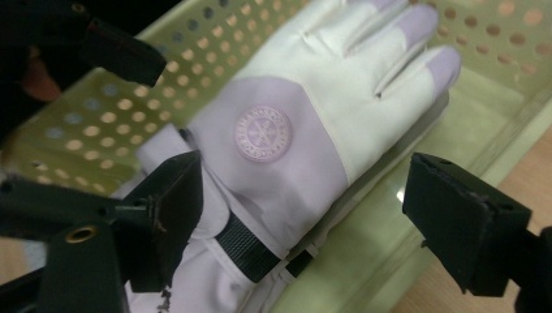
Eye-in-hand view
Of the glove at (x=293, y=149) and the spot at (x=60, y=124), the one sitting further away is the spot at (x=60, y=124).
For the spot at (x=466, y=219) versus the spot at (x=233, y=110), the deeper object is the spot at (x=233, y=110).
The direct distance between the spot at (x=60, y=124) and the glove at (x=293, y=149) works out to 0.16 m.
As far as I can tell, the spot at (x=395, y=172) is 0.19 m from the camera.
The straight-line distance between the spot at (x=395, y=172) and the spot at (x=301, y=82) is 0.09 m.
